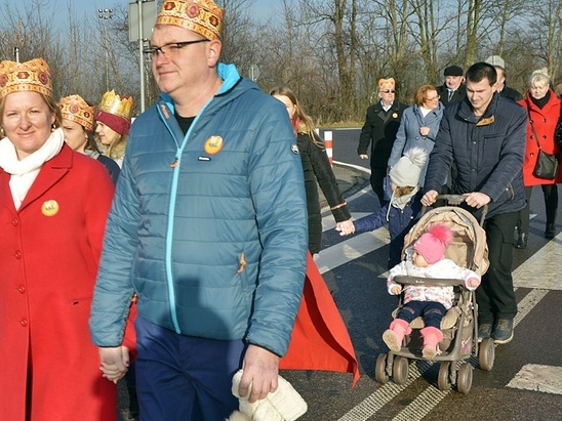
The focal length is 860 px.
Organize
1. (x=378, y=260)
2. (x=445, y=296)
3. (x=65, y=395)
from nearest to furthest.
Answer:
(x=65, y=395), (x=445, y=296), (x=378, y=260)

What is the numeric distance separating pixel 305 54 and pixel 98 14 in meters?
12.0

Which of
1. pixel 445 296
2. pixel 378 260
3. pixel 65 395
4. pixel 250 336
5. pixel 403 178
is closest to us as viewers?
pixel 250 336

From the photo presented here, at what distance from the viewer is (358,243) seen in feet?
33.9

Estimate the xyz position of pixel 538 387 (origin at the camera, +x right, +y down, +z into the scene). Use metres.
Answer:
(1.58, 1.09, 5.23)

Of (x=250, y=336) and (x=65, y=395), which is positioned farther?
(x=65, y=395)

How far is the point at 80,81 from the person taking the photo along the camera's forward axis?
1305 inches

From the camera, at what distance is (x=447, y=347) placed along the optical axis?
5206 mm

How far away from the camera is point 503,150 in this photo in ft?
19.9

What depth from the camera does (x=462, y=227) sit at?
18.5 feet

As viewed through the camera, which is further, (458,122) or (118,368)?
(458,122)

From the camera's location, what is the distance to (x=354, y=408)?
498cm

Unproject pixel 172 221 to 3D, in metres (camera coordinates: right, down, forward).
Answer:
(-0.34, 0.04, 2.76)

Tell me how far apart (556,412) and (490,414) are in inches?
14.4

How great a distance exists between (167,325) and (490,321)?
4.04 metres

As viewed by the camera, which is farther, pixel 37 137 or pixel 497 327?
pixel 497 327

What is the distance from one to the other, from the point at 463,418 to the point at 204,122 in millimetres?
2798

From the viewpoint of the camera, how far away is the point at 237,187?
2.69 m

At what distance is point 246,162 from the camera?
2.69m

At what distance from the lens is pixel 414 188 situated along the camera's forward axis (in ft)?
24.1

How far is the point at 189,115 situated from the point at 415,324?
9.49 feet

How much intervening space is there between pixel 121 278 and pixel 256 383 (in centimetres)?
72

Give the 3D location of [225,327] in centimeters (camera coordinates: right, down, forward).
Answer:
(-18, 37, 274)
